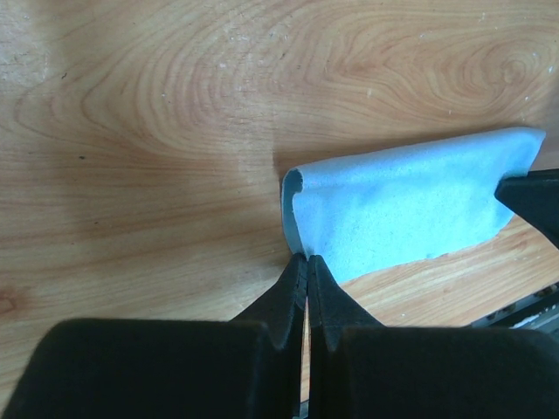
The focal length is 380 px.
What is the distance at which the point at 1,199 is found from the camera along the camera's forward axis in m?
0.100

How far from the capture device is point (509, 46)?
0.144 metres

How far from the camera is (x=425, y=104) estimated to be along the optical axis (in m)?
0.141

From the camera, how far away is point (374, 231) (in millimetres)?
158

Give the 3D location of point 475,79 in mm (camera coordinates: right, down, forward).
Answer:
(79, -52, 145)

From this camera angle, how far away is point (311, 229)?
142 millimetres

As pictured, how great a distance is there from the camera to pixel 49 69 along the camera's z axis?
0.298ft

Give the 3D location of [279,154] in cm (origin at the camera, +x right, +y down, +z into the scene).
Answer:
(0.0, -1.8, 12.6)

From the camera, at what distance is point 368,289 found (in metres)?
0.180

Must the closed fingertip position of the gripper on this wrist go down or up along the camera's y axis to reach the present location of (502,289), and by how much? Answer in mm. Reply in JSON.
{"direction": "down", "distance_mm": 34}

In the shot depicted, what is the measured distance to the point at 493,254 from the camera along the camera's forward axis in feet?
0.707

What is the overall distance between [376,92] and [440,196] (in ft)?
0.209

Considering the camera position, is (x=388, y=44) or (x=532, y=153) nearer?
(x=388, y=44)

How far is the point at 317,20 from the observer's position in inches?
4.31

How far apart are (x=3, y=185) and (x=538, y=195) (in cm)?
19.9

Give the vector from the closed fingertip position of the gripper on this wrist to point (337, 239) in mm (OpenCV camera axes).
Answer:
(12, -8, 2)

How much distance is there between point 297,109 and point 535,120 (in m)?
0.131

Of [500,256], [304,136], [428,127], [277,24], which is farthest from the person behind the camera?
[500,256]

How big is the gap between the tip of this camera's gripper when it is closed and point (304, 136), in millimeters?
50

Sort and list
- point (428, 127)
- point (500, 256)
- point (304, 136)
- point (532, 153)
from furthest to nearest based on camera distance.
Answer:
point (500, 256) → point (532, 153) → point (428, 127) → point (304, 136)

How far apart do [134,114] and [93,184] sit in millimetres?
22

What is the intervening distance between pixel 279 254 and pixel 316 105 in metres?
0.058

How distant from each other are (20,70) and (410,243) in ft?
0.504

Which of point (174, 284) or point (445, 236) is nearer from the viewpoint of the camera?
point (174, 284)

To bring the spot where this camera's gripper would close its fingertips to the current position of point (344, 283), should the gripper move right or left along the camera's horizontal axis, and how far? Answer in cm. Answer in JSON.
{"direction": "right", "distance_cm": 1.8}

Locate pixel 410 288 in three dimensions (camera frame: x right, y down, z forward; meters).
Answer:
(0.070, 0.042, 0.195)

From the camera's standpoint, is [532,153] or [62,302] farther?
[532,153]
